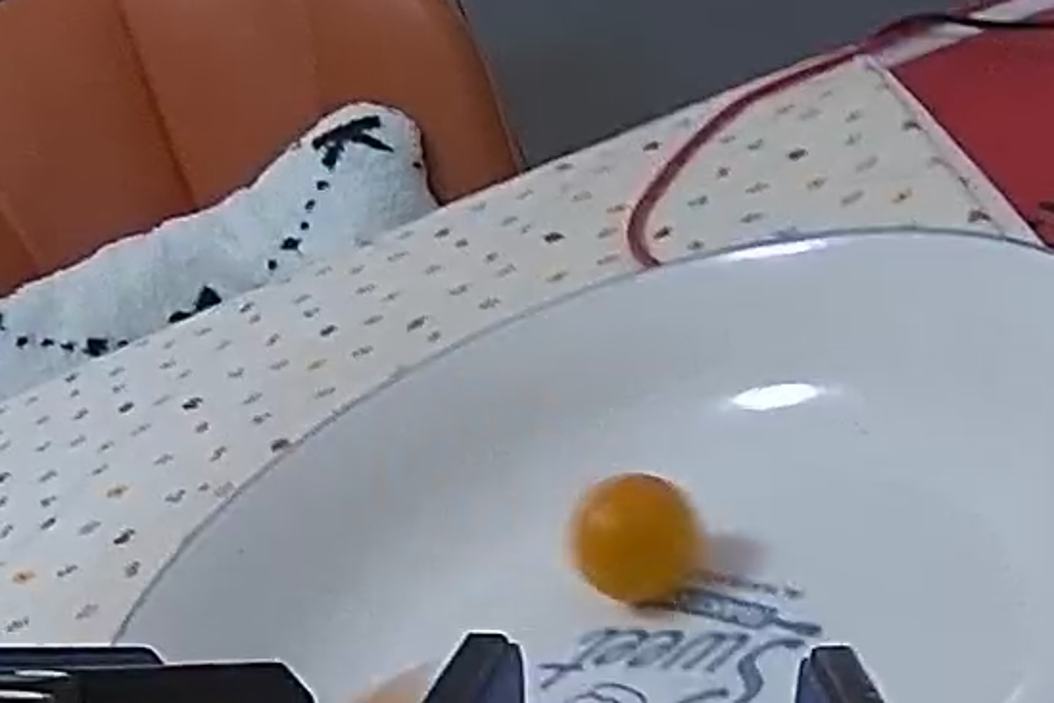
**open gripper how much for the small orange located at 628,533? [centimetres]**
Approx. 2.4cm

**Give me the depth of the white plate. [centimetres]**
Approx. 27.0cm

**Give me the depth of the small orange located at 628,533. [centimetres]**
Approx. 26.3cm

